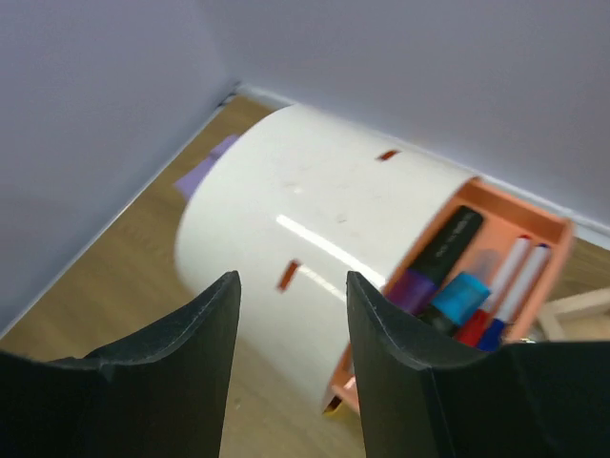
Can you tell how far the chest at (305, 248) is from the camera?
9.5 inches
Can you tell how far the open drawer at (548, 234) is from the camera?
10.6 inches
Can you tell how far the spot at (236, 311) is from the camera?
5.5 inches
